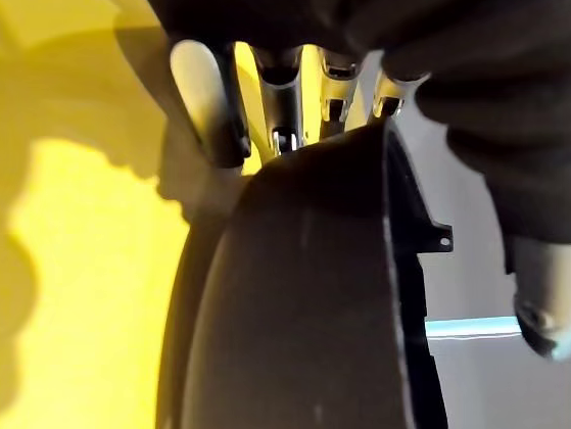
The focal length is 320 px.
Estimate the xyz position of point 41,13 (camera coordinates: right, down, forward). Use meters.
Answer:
(-0.079, -0.065, 0.110)

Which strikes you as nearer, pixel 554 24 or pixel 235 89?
pixel 554 24

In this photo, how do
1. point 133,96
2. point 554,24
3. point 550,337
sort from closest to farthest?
point 554,24 < point 550,337 < point 133,96

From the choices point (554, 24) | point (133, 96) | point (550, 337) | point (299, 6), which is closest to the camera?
point (554, 24)

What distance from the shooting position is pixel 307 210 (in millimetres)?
77

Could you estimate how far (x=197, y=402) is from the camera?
0.079m

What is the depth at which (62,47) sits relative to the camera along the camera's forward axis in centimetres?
11.4

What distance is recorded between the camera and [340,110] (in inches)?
5.50

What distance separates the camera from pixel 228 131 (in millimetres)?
111

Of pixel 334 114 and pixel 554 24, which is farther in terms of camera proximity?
pixel 334 114

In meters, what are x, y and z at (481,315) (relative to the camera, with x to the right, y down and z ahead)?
(0.370, 0.191, 0.581)

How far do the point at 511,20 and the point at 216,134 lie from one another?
8.6 cm

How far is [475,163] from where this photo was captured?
67 mm

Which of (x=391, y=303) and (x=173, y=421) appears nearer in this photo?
(x=391, y=303)

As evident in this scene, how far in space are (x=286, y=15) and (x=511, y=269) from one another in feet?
0.284

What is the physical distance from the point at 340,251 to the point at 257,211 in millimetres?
34

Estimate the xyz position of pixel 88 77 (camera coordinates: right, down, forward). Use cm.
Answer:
(-6.9, -4.8, 11.8)

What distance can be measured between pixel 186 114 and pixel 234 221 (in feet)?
0.214

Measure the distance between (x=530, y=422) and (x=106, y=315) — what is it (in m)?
0.772

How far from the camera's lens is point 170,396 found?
0.103 metres

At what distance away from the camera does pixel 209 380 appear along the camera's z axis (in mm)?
77

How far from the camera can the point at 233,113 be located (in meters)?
0.106

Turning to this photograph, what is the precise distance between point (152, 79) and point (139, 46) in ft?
0.042
